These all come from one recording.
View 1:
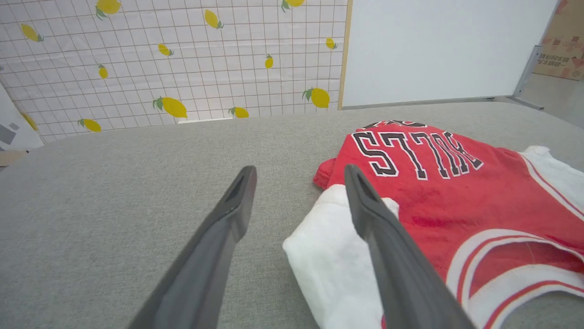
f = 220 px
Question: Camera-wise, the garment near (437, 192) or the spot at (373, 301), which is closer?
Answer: The spot at (373, 301)

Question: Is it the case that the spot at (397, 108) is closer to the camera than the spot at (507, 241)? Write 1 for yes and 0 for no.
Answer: 0

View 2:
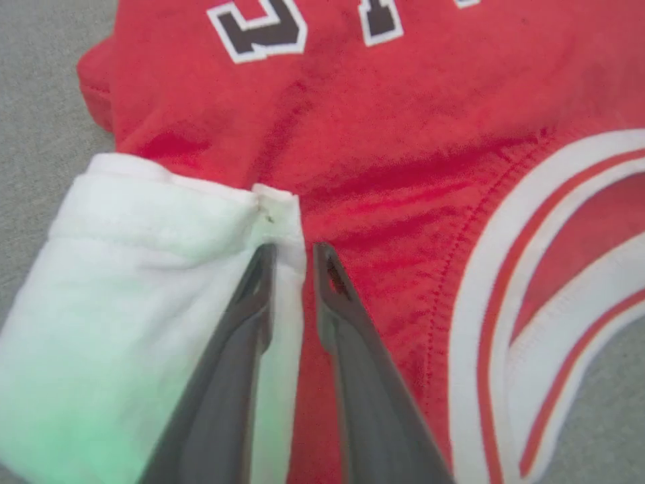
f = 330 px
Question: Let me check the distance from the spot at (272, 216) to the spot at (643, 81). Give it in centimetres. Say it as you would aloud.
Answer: Fourteen centimetres

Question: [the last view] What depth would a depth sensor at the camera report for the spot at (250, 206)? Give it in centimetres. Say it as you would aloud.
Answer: Ten centimetres

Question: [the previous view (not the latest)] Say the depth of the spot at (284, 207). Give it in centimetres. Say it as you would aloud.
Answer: Twenty-two centimetres

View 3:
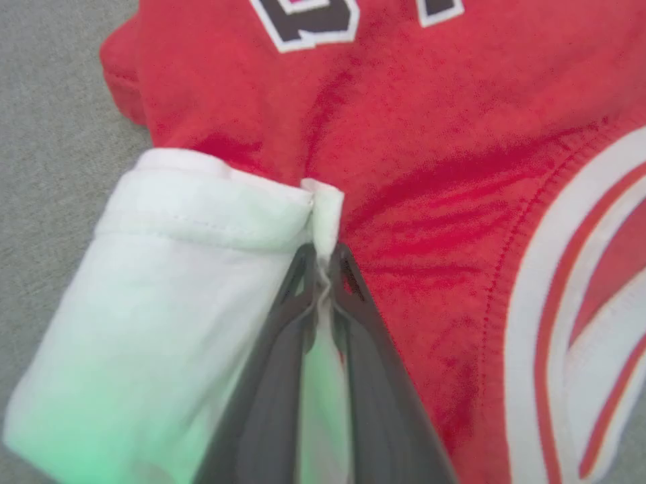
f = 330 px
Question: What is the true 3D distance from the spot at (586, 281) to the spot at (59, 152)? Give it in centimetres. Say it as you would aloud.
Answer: Eighteen centimetres

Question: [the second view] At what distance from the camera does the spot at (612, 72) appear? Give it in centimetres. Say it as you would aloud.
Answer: Twelve centimetres

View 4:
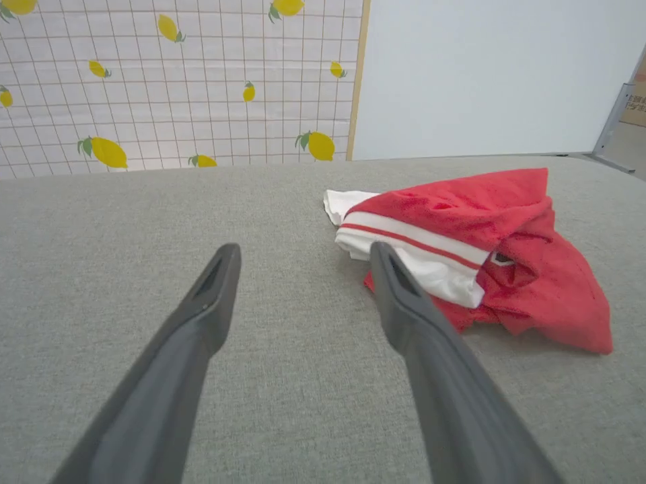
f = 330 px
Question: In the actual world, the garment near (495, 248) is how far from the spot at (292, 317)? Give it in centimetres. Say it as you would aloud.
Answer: Thirteen centimetres

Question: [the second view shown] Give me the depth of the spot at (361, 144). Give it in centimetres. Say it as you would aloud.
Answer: Eleven centimetres

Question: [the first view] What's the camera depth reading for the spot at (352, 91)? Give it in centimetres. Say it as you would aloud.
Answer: One hundred fourteen centimetres

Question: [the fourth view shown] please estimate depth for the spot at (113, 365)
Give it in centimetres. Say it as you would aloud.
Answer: Eighteen centimetres

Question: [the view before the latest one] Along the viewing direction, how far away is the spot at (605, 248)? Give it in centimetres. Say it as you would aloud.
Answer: Ten centimetres

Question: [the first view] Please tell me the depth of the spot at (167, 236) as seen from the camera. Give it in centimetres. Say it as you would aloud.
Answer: Twenty centimetres

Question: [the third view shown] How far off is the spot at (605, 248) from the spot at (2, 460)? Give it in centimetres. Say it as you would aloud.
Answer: Twenty centimetres

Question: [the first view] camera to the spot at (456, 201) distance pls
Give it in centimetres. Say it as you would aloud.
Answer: Twenty centimetres

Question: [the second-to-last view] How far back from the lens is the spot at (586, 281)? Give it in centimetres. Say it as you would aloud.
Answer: Ten centimetres

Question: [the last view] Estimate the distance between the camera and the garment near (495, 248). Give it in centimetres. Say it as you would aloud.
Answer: Twenty centimetres

